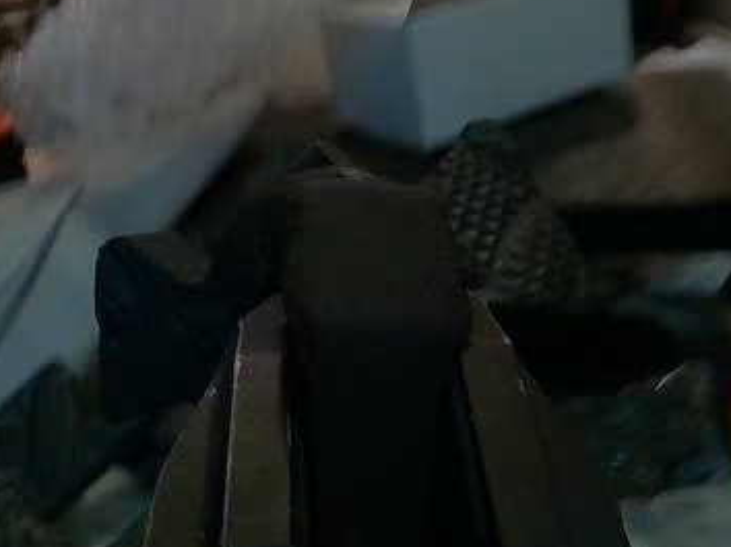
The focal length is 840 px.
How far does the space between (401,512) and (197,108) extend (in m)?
0.217

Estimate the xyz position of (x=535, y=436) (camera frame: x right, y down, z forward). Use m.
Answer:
(0.015, 0.015, 0.080)

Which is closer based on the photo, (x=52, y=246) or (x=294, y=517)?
(x=294, y=517)

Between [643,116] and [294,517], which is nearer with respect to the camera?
[294,517]

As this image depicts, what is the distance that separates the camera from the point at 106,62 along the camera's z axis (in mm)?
267

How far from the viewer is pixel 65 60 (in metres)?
0.266

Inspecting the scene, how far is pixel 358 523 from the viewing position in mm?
82

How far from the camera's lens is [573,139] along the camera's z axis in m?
0.287

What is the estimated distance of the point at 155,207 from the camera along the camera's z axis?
0.877 feet

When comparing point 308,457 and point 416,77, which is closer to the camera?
point 308,457

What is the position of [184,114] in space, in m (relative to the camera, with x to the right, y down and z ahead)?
(-0.061, -0.054, 0.277)

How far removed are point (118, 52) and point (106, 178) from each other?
0.137 feet

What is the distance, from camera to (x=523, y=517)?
0.072 m

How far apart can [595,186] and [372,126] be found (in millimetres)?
76

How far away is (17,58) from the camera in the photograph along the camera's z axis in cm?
27.5

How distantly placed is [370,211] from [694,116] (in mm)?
230

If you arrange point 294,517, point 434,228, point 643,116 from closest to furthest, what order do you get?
point 294,517 → point 434,228 → point 643,116

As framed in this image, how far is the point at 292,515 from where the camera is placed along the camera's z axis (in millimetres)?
71

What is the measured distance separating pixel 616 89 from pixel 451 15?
0.087m

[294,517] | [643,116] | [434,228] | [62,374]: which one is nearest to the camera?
[294,517]

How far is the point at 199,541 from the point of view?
0.233 ft

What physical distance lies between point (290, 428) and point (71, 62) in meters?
0.225

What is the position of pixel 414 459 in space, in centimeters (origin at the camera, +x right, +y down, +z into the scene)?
(0.4, 1.7, 8.3)
